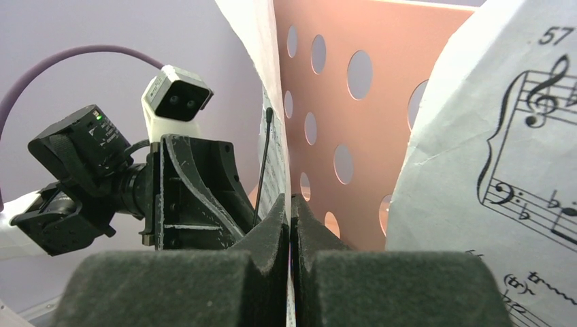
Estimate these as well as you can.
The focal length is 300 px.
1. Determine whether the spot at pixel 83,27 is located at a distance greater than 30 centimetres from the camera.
yes
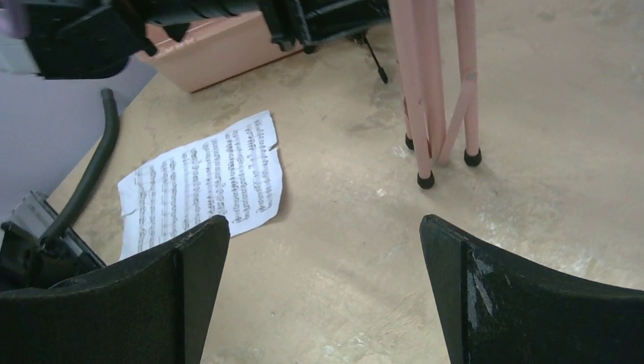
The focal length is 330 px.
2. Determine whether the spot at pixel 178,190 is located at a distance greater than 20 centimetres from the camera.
yes
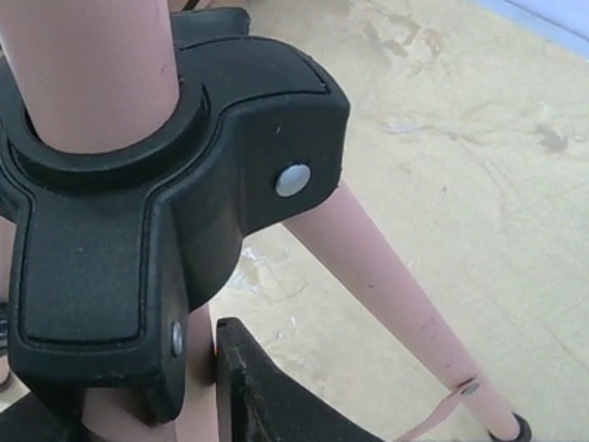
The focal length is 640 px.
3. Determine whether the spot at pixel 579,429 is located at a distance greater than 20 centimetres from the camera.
yes
